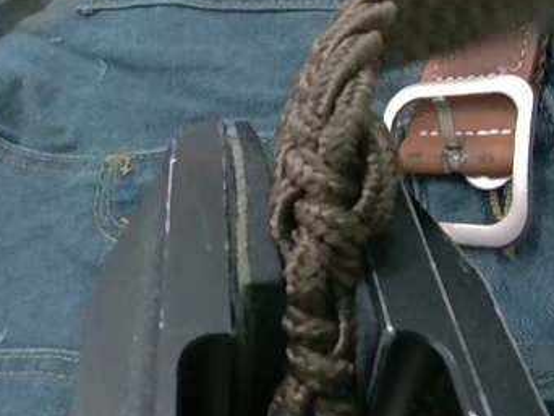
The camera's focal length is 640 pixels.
distance camera the surface at 243,29
(in cm) Just the number. 24.5
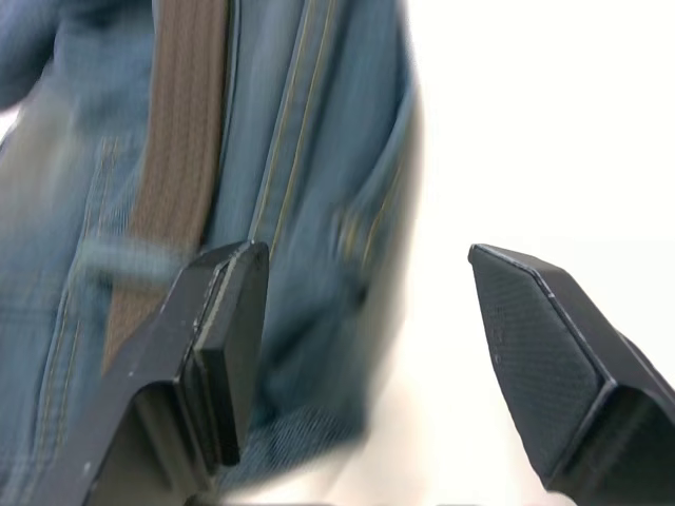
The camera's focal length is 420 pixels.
distance camera the surface at 373,60
(in cm) Just the number. 15.2
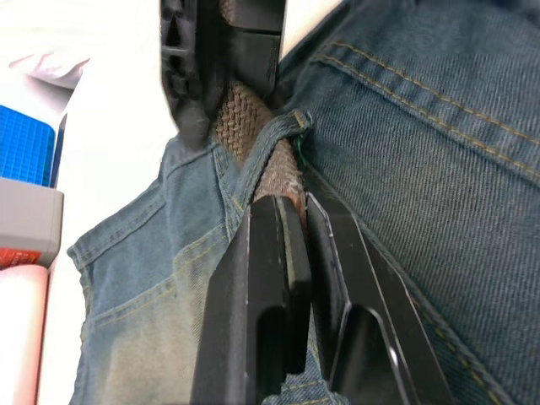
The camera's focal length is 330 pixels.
distance camera the surface at 218,245
(in cm) Just the number. 15.3
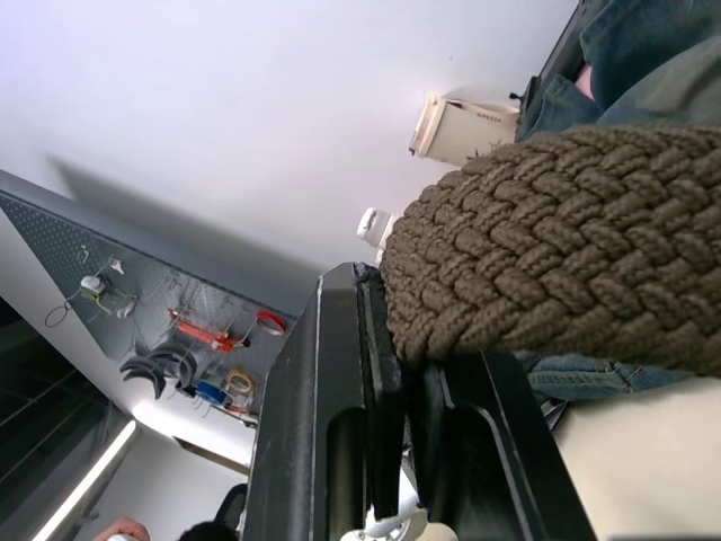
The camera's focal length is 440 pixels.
distance camera the surface at 330,370
(in cm) Just the number. 5.9
